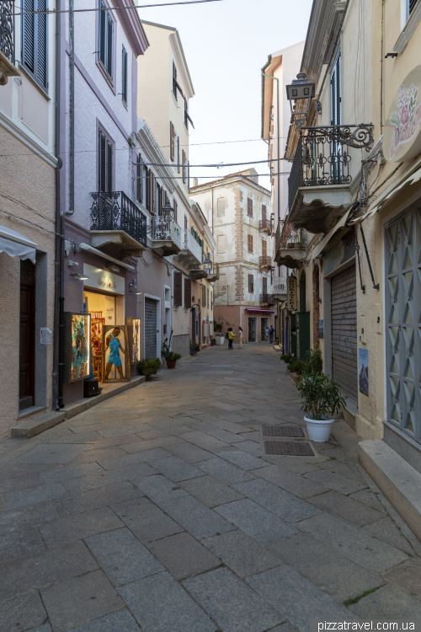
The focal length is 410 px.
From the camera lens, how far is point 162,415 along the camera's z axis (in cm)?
716

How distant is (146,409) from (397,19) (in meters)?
6.64

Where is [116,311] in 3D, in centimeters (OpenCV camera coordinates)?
(-256, -13, 1130)

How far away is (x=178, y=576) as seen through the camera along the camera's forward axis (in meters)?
2.53

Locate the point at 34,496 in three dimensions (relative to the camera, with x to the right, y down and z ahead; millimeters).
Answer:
(-1606, 1652, 3793)

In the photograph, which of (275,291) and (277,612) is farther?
(275,291)

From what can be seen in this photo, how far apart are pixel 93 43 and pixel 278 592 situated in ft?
34.5

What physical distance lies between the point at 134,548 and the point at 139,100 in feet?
57.2

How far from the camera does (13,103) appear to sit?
582 cm

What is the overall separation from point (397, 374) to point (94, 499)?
334 centimetres

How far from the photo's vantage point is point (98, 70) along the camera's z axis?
9.38 m

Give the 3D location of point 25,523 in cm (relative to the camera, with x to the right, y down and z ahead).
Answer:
(-146, 164, 327)

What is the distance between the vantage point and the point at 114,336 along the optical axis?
34.4ft

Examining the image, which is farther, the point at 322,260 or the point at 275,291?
the point at 275,291

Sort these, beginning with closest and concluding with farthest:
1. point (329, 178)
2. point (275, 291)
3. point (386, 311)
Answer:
1. point (386, 311)
2. point (329, 178)
3. point (275, 291)

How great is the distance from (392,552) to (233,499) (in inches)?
52.0

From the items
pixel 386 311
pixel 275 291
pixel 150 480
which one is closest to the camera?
pixel 150 480

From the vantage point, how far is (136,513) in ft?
11.1

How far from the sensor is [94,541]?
2965 millimetres

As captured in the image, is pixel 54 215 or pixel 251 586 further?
pixel 54 215

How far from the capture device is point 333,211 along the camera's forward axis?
7.38m

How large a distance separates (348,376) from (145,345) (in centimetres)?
791

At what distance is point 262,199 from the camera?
39844 millimetres
